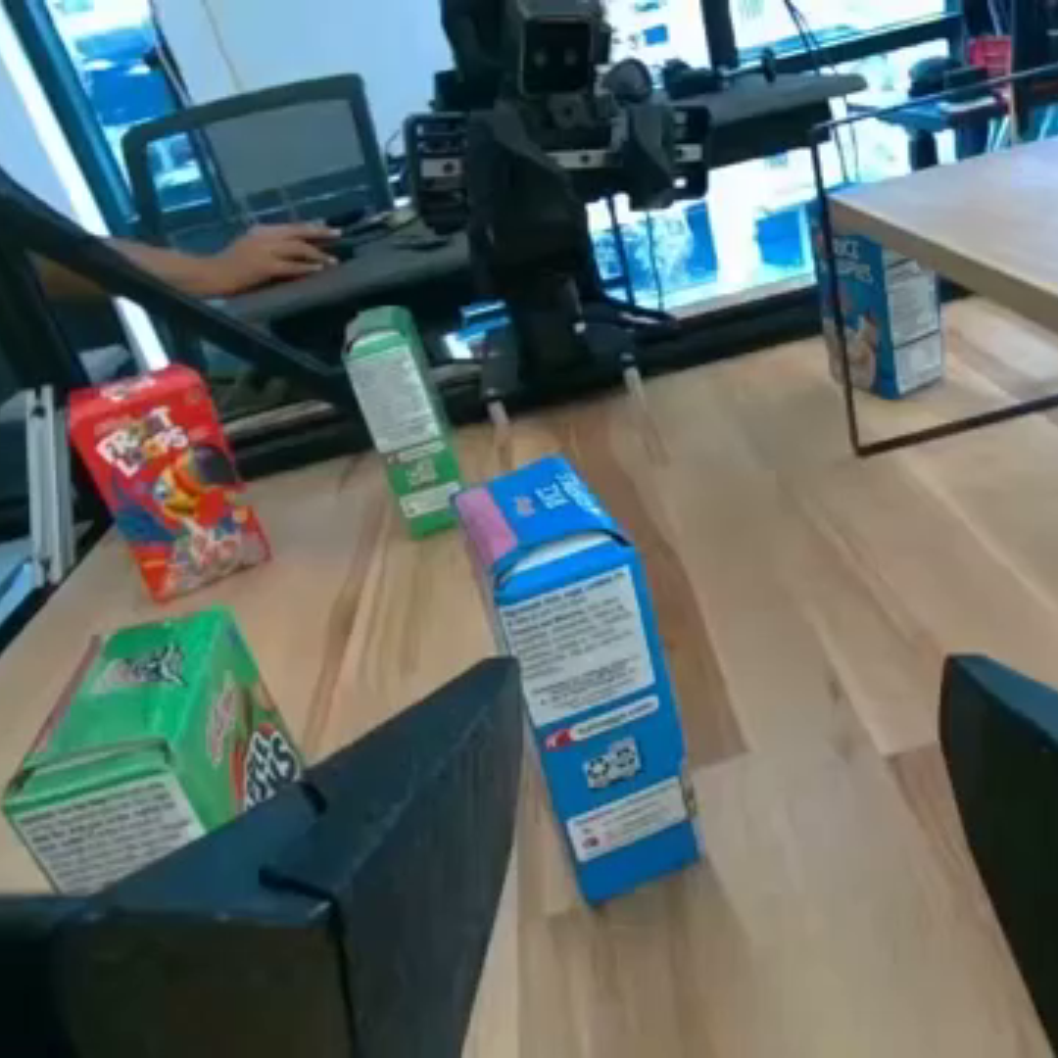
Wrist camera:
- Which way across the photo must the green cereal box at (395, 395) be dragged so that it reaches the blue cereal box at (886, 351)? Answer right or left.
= right
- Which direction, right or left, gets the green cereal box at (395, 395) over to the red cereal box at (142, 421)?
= left
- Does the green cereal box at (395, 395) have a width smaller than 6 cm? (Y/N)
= Y.
